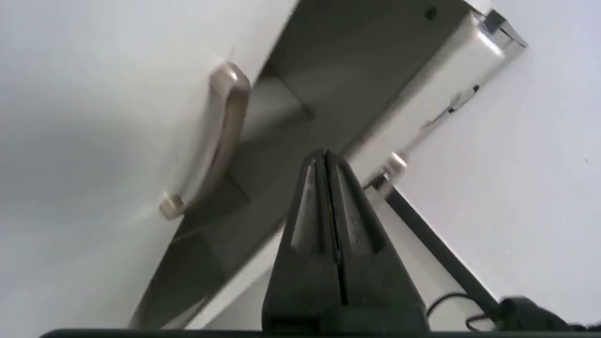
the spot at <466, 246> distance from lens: 975 mm
